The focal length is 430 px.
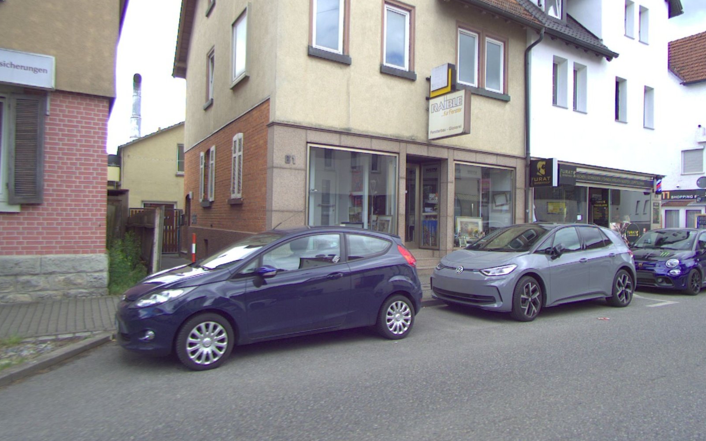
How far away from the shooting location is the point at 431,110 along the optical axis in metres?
11.2

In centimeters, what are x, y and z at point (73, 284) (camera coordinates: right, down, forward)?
(-480, 105, 731)

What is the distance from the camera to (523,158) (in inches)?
531

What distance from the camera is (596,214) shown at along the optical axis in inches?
638

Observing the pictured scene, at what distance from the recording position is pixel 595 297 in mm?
9137

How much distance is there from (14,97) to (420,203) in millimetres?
9356

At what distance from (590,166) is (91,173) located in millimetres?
15270

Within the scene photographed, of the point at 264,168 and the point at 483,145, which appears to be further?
the point at 483,145

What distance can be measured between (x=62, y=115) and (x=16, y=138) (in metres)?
0.76

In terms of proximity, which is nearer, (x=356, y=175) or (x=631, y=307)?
(x=631, y=307)

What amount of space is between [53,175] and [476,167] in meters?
11.2

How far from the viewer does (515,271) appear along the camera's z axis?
692 cm

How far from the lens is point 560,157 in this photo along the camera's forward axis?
47.0ft

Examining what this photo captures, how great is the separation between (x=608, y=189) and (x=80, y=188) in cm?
1974

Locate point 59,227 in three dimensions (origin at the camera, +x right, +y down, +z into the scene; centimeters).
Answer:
(-497, 11, 719)

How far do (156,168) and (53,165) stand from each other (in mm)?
17053

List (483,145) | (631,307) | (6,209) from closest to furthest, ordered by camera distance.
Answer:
(6,209), (631,307), (483,145)

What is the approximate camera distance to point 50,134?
7.07 meters

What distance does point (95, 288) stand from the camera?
7.47 metres

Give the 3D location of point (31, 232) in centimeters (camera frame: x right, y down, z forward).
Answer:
(-530, 19, 698)

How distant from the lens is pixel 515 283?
6.90 meters

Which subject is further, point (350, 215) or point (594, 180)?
point (594, 180)

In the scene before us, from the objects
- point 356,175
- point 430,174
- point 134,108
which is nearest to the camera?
point 356,175
